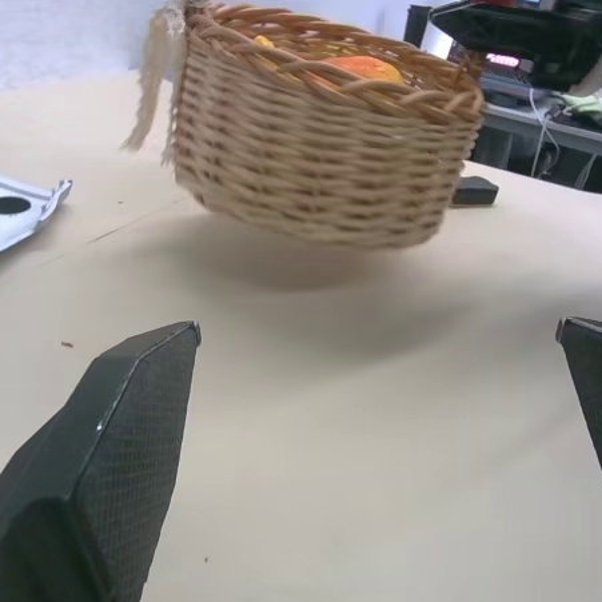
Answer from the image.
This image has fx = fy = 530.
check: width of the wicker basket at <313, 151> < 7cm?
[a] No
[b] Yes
a
